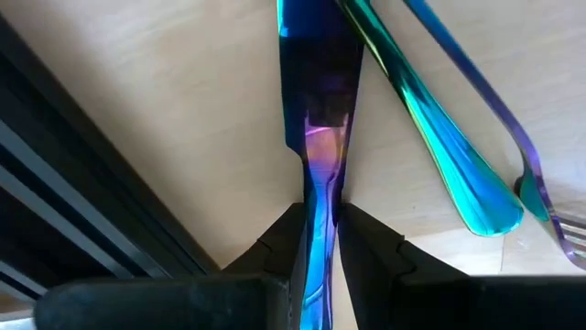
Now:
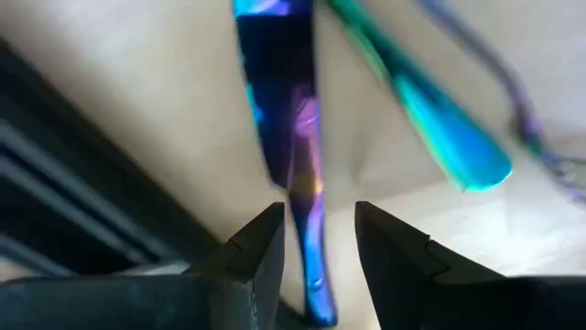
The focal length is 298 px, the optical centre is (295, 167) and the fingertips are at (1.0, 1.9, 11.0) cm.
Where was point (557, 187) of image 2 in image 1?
[554, 244]
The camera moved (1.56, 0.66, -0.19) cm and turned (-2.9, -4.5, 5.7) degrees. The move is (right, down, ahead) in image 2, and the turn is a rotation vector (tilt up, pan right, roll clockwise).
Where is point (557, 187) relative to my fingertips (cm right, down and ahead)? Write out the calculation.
In image 1: (554, 244)
Lens distortion: small
Without the rotation = (554, 244) rotated by (2.9, 4.5, -5.7) degrees = (601, 204)
Parallax in x = 601 - 557 = 44 px
Pixels from centre = 601 - 295 = 306 px
Depth = (focal length * move right - pixels from centre * move ahead) / parallax = (298 * 1.56 - 306 * (-0.19)) / 44 = (464.88 - (-58.14)) / 44 = 523.02 / 44 = 11.9 cm
Right of the camera = (x - centre x) * depth / focal length = (557 - 295) * 11.9 / 298 = 10.5 cm
Down from the camera = (y - centre y) * depth / focal length = (187 - 167) * 11.9 / 298 = 0.8 cm
From the fingertips = (right, down, depth) - fingertips = (10.5, 0.8, 11.9) - (1.0, 1.9, 11.0) = (9.5, -1.1, 0.9) cm
Between the fingers? no
